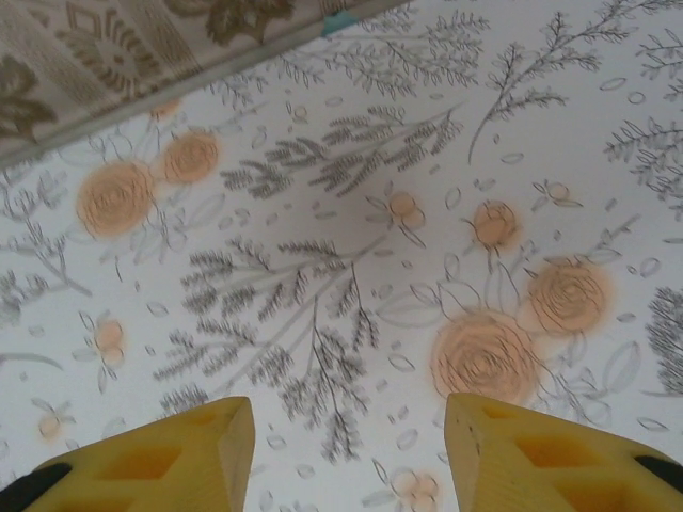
Based on this photo, what's the distance between pixel column 321, row 285 and pixel column 514, row 85? In metres, please. Format: JSON
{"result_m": 0.124}
need distance pixel column 245, row 457 to pixel column 374, row 205
In metres, please. Format: JSON
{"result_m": 0.118}
Where along the depth axis is pixel column 321, row 285, counting from the camera? In metres, please. Format: JSON
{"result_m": 0.174}
How far off is pixel column 319, row 490 from whoever took this picture? In metres, please. Format: JSON
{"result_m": 0.153}
